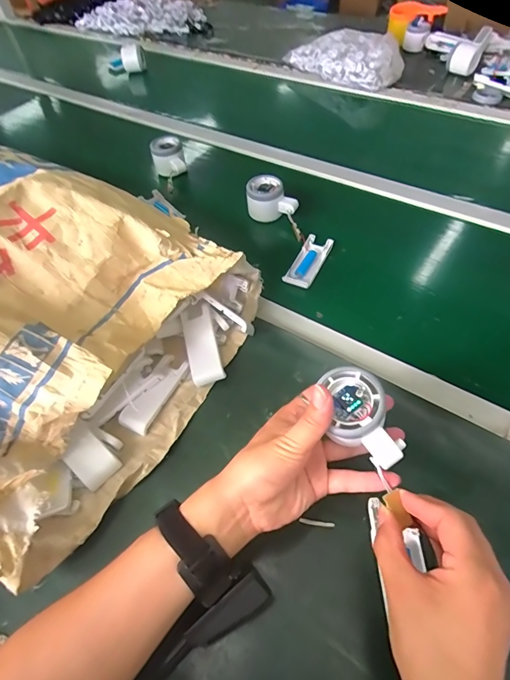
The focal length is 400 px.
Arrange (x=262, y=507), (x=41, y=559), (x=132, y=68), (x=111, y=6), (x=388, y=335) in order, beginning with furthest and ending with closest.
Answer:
(x=111, y=6), (x=132, y=68), (x=388, y=335), (x=41, y=559), (x=262, y=507)

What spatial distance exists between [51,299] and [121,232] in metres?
0.097

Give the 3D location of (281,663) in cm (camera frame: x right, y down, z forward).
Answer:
(2.1, 26.1, 32.5)

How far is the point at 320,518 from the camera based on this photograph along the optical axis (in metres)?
0.384

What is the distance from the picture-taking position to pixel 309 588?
0.353 m

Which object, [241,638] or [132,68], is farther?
[132,68]

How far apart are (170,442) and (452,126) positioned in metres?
0.866

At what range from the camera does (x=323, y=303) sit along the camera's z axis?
0.572m

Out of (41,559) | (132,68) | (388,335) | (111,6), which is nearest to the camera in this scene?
(41,559)

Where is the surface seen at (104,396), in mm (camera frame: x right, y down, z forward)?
(-171, 64, 458)

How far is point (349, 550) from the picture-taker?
14.29 inches

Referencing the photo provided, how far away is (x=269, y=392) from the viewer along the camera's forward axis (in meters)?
0.472

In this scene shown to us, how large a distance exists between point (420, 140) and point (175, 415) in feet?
2.583

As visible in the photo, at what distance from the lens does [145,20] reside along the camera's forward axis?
1372 mm

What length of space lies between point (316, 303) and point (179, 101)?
108.2 cm

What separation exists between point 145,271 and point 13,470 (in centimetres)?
23.1

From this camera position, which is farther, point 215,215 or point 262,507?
point 215,215

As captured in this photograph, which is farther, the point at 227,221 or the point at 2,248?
the point at 227,221

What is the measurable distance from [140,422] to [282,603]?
0.747ft

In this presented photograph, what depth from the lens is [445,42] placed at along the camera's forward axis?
1.061 metres

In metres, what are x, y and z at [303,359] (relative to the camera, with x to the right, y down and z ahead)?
(0.059, 0.024, 0.494)

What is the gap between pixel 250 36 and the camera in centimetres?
134.0

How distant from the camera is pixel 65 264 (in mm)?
396
